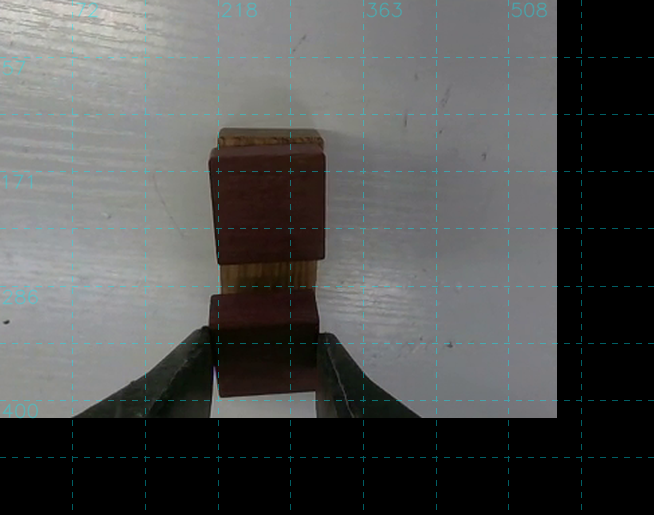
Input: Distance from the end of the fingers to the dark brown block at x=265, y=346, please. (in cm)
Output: 0.5 centimetres
